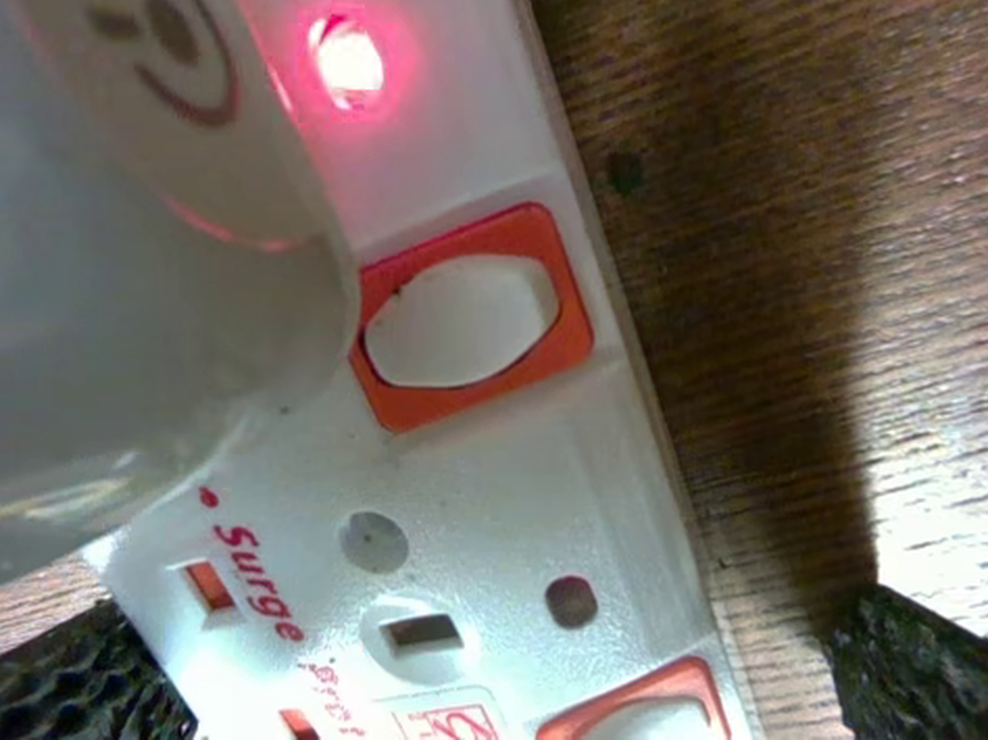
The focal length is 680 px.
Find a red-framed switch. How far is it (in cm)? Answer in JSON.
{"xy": [470, 322], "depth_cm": 6.0}
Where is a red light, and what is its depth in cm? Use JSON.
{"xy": [349, 57], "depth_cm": 5.4}
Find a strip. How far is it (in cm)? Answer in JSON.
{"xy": [553, 707], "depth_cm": 7.6}
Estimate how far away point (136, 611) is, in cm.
7.8
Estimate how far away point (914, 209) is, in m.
0.075
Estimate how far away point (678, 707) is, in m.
0.078
